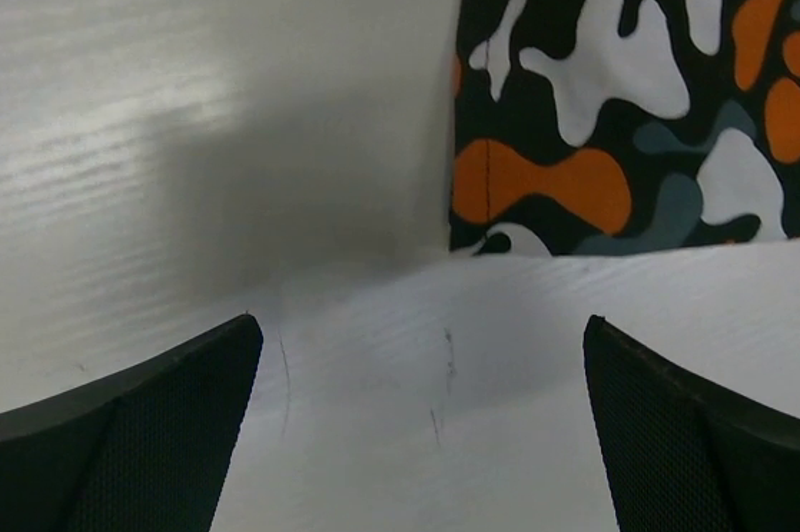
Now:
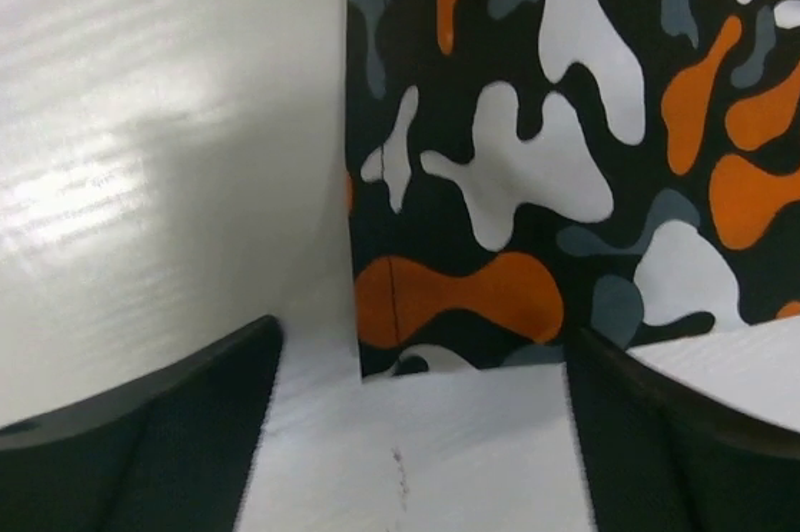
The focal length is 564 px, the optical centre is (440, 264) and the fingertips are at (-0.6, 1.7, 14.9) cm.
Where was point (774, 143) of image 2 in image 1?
out of view
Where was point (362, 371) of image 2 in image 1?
[451, 244]
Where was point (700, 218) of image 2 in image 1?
[756, 131]
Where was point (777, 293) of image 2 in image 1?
out of view
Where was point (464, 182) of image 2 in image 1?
[556, 78]
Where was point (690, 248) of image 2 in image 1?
[747, 154]
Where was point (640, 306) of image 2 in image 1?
[700, 203]
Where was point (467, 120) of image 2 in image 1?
[571, 17]
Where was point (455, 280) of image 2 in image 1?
[540, 169]
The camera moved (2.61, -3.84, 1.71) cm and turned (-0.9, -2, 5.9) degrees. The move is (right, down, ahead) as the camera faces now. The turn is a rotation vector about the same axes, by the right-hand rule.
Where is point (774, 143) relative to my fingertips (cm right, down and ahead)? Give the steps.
Same point in image 1: out of view, so can't triangulate
Estimated depth ≈ 16.7 cm
Right of the camera = (x − centre x) × depth / focal length = (774 − 440) × 16.7 / 564 = 9.9 cm
Down from the camera = (y − centre y) × depth / focal length = (143 − 264) × 16.7 / 564 = -3.6 cm
From the fingertips = (right, down, depth) − fingertips = (9.9, -3.6, 16.7) − (-0.6, 1.7, 14.9) = (10.5, -5.3, 1.8) cm
Would the fingertips close on that exact spot? no
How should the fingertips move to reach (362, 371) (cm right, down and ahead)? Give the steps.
Same point in image 1: (451, 244)
Lens distortion: small
Without the rotation = (451, 244) rotated by (0.9, 2, -5.9) degrees = (468, 233)
Disparity in y = 233 − 371 = -138 px
Pixels from centre = 233 − 264 = -31 px
Depth = (focal length × move down − pixels from centre × move ahead) / disparity = (564 × (-3.84) − (-31) × 1.71) / (-138) = (-2165.76 − (-53.01)) / (-138) = -2112.75 / (-138) = 15.3 cm
Right of the camera = (x − centre x) × depth / focal length = (362 − 440) × 15.3 / 564 = -2.1 cm
Down from the camera = (y − centre y) × depth / focal length = (371 − 264) × 15.3 / 564 = 2.9 cm
From the fingertips = (right, down, depth) − fingertips = (-2.1, 2.9, 15.3) − (-0.6, 1.7, 14.9) = (-1.5, 1.2, 0.4) cm
Would the fingertips close on that exact spot? maybe
